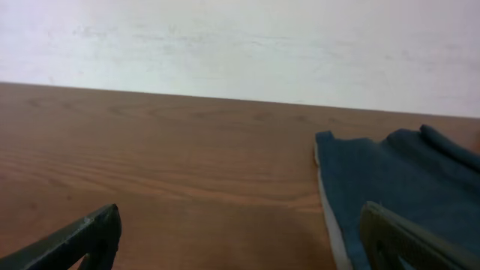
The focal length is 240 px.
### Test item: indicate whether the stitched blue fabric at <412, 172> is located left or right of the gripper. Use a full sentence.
Relative to the end effector, the stitched blue fabric at <412, 172> falls on the right.

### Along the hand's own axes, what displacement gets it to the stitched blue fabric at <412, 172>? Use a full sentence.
The TCP reaches the stitched blue fabric at <412, 172> after a tool-frame translation of 25.6 cm right, 12.8 cm down and 22.9 cm forward.

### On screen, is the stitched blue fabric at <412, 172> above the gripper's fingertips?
Yes.

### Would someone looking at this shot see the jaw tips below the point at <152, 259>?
No.

